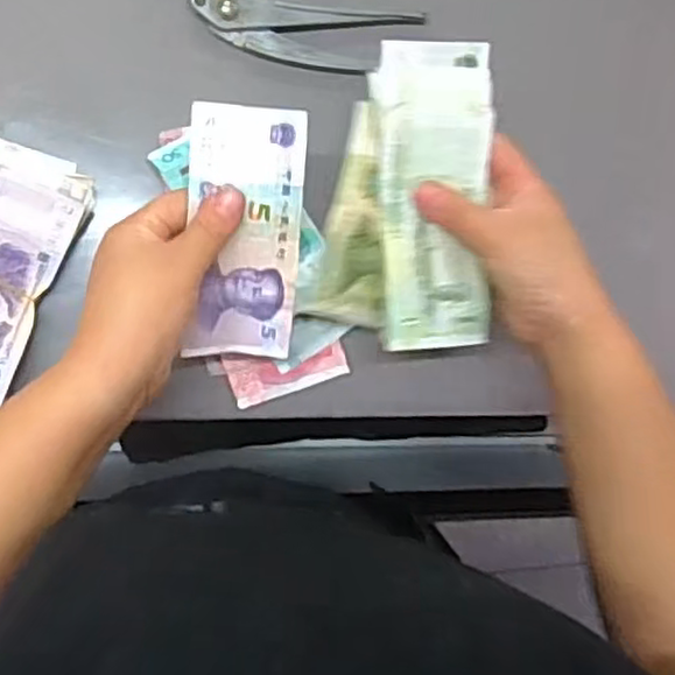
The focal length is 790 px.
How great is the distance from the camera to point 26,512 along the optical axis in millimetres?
328

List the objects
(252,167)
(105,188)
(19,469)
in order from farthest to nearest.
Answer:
(105,188)
(252,167)
(19,469)

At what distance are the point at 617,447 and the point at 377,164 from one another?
18.2 cm

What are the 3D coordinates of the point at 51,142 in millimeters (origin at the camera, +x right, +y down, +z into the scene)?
(-172, -118, 451)

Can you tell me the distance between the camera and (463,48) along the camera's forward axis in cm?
41.5

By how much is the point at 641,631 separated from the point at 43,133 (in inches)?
15.86

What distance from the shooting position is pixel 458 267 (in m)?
0.438

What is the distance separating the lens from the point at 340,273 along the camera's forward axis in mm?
438

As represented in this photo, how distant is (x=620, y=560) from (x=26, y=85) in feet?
1.327

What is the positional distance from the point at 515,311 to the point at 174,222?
0.185 meters

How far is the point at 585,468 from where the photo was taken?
0.414 metres

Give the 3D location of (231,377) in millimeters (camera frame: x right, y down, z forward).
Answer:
(-65, 21, 474)

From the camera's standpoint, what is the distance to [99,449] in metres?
0.355

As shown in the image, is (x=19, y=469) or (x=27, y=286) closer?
(x=19, y=469)

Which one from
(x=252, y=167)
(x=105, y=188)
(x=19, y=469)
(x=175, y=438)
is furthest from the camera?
(x=175, y=438)

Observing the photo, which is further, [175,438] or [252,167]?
[175,438]

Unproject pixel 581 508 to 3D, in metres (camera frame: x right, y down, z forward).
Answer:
(0.118, 0.080, 0.417)

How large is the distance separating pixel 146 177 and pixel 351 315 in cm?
15.3

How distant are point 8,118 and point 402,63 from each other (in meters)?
0.232

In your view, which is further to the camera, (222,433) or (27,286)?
(222,433)

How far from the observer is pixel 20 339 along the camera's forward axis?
0.428 metres

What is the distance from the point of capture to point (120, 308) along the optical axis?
35.6 cm

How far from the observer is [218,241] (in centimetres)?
38.4
